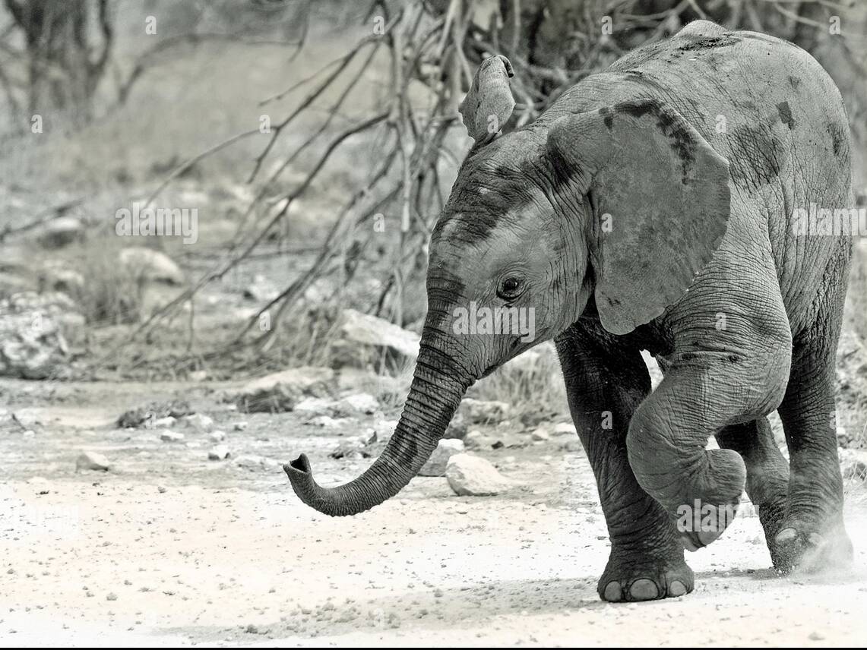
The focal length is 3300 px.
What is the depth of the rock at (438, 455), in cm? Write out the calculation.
Edge pixels: (457, 439), (426, 476)
Physical size: about 26.1 cm
Size in the image = sqrt((457 - 426)^2 + (476 - 439)^2) = 48 px
Depth = focal length * physical size / size in the image = 3300 * 26.1 / 48 = 1794.4 cm
